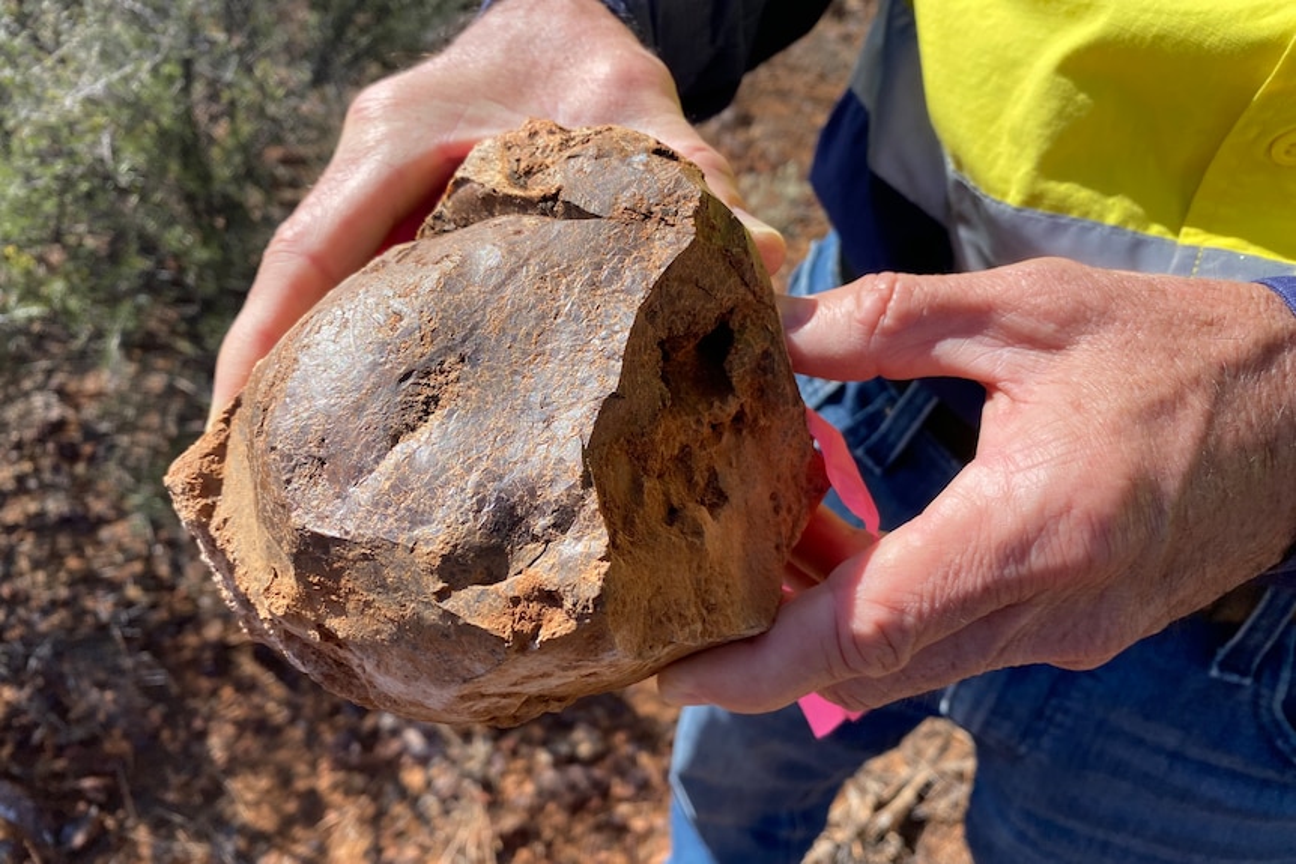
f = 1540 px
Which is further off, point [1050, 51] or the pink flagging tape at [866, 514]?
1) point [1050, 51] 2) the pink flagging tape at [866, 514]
2) the pink flagging tape at [866, 514]
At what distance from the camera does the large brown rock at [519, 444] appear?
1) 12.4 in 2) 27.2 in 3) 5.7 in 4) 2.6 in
1) 12.4 in
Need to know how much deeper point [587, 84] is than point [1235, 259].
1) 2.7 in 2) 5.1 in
1) 2.7 in
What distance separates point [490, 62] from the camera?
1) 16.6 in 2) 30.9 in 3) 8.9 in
1) 16.6 in
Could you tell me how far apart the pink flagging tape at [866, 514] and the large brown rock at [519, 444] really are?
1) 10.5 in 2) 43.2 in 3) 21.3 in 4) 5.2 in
4) 5.2 in
